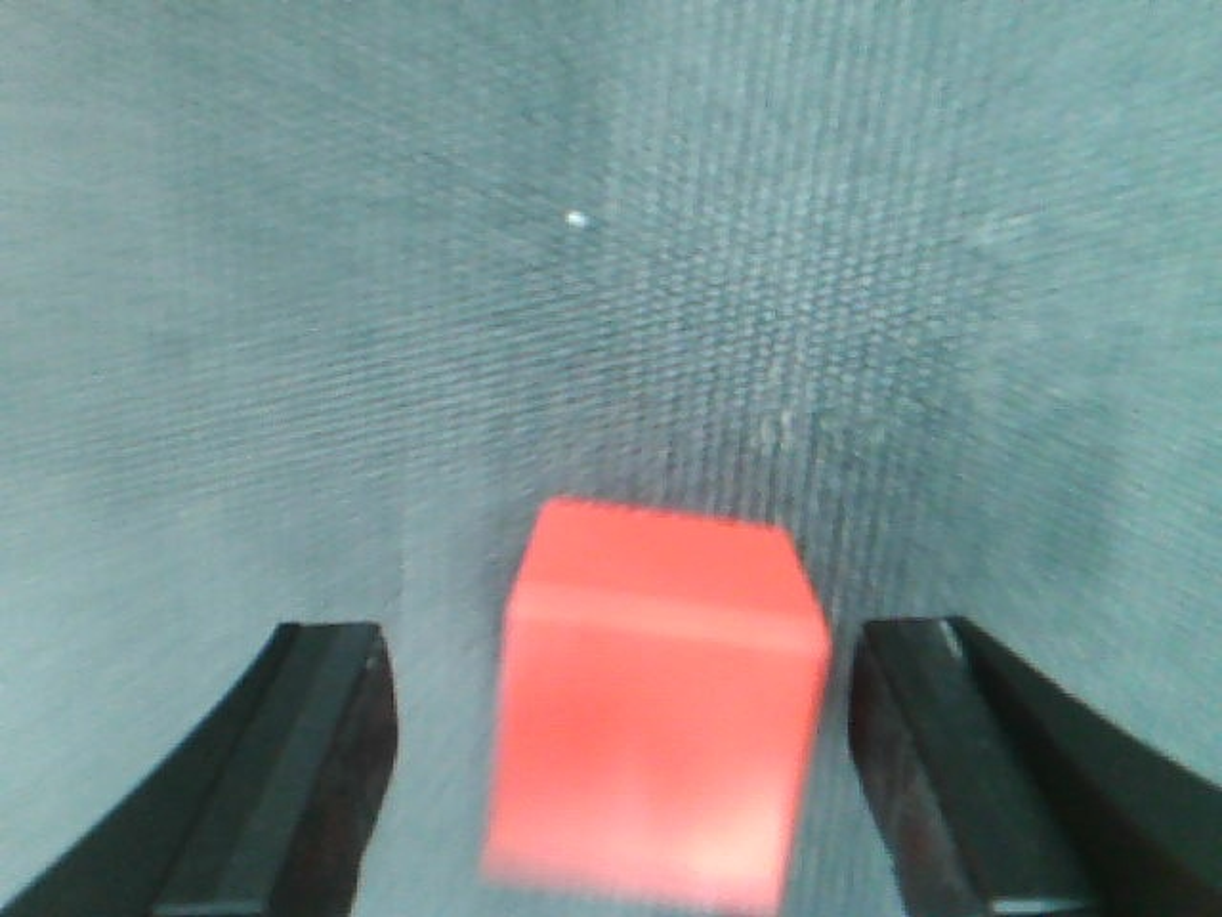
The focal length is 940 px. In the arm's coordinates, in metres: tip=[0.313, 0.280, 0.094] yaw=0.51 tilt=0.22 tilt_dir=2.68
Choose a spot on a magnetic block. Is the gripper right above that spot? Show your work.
Magnetic block: at (657, 726)
Where the gripper would land: (611, 662)
Error right in the picture ≈ 0.007 m
Error up in the picture ≈ 0.002 m
Picture right, in the arm's axes = (cos(yaw), sin(yaw)) = (cos(0.51), sin(0.51)) = (0.873, 0.488)
Picture up, in the arm's axes = (-sin(yaw), cos(yaw)) = (-0.488, 0.873)
Move = error right * picture right + error up * picture up = 0.007 * (0.873, 0.488) + 0.002 * (-0.488, 0.873) = (0.005, 0.005) m
Goal = tip + move = (0.313, 0.280) + (0.005, 0.005) = (0.318, 0.285) m
Length of the move = sqrt(0.005^2 + 0.005^2) = 0.007 m
Lined up (within 0.02 m)? 0.007 < 0.02, so yes
